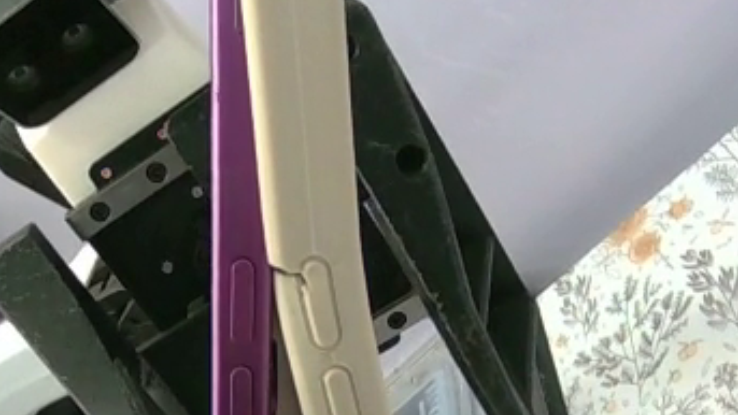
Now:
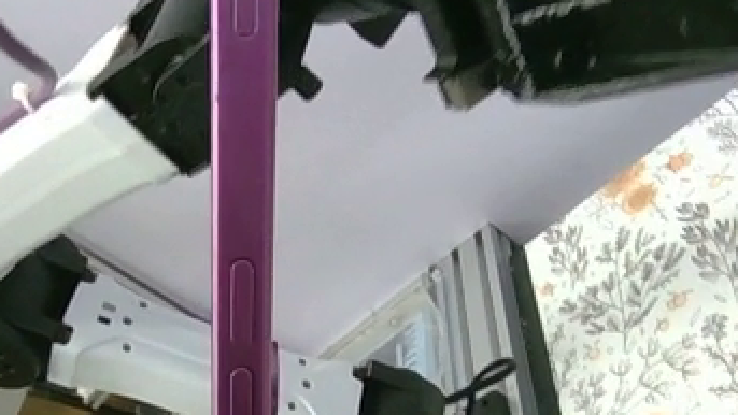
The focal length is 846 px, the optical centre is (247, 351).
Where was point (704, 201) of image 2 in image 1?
[707, 247]
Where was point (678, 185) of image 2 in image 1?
[681, 233]
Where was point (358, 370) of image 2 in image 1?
out of view
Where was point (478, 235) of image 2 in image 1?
hidden
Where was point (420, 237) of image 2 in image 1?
hidden
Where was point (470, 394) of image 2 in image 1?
out of view
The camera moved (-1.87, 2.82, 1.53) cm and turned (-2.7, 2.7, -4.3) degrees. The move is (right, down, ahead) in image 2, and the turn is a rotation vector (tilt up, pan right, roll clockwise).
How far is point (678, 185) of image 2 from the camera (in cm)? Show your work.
Match in image 1: (681, 233)
Lens distortion: small
Corrected for the turn = (681, 233) rotated by (2.7, -2.7, 4.3) degrees = (643, 226)
Parallax in y = 226 − 185 = 41 px
Pixels from centre = 226 − 351 = -125 px
Depth = (focal length × move down − pixels from centre × move ahead) / parallax = (846 × 2.82 − (-125) × 1.53) / 41 = (2385.72 − (-191.25)) / 41 = 2576.97 / 41 = 62.9 cm
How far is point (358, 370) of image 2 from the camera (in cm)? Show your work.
Match in image 1: out of view, so can't triangulate
Depth ≈ 56.2 cm
